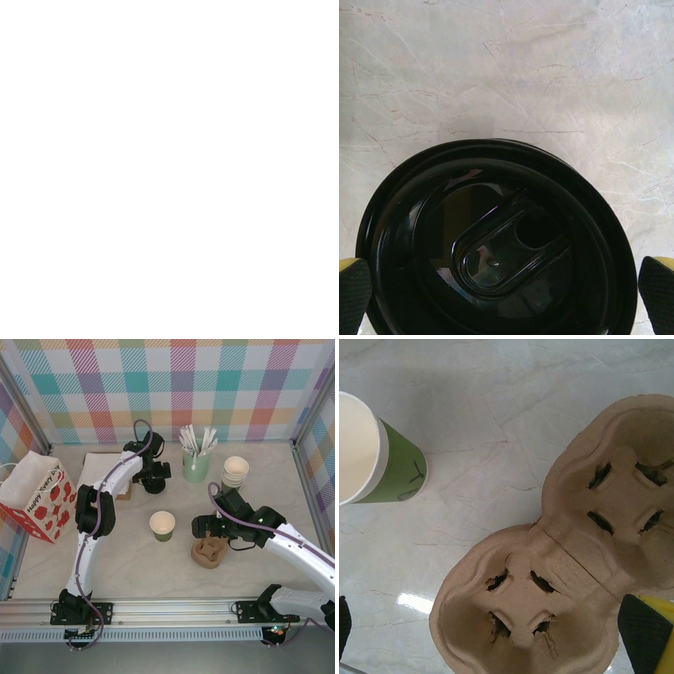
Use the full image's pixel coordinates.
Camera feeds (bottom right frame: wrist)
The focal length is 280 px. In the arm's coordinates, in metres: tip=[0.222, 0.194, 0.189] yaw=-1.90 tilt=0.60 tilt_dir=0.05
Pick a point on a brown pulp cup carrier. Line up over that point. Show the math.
Brown pulp cup carrier: at (560, 548)
Spot straight below the gripper: (521, 568)
Gap right in the picture ≈ 0.027 m
Gap up in the picture ≈ 0.017 m
Picture right, in the arm's axes = (cos(yaw), sin(yaw)) = (cos(-1.90), sin(-1.90)) = (-0.323, -0.946)
Picture up, in the arm's axes = (-sin(yaw), cos(yaw)) = (0.946, -0.323)
Move = gap right × picture right + gap up × picture up = 0.027 × (-0.323, -0.946) + 0.017 × (0.946, -0.323) = (0.007, -0.031) m
Target = tip + move = (0.222, 0.194) + (0.007, -0.031) = (0.229, 0.163) m
Distance to move = √(0.007² + (-0.031)²) = 0.032 m
Lined up before moving (within 0.02 m)? 0.032 ≥ 0.02, so no
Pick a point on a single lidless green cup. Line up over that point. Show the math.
Single lidless green cup: at (396, 468)
Spot straight below the gripper: (521, 568)
Gap right in the picture ≈ -0.095 m
Gap up in the picture ≈ 0.078 m
Picture right, in the arm's axes = (cos(yaw), sin(yaw)) = (cos(-1.90), sin(-1.90)) = (-0.323, -0.946)
Picture up, in the arm's axes = (-sin(yaw), cos(yaw)) = (0.946, -0.323)
Move = gap right × picture right + gap up × picture up = -0.095 × (-0.323, -0.946) + 0.078 × (0.946, -0.323) = (0.104, 0.065) m
Target = tip + move = (0.222, 0.194) + (0.104, 0.065) = (0.326, 0.259) m
Distance to move = √(0.104² + 0.065²) = 0.123 m
Lined up before moving (within 0.02 m)? 0.123 ≥ 0.02, so no
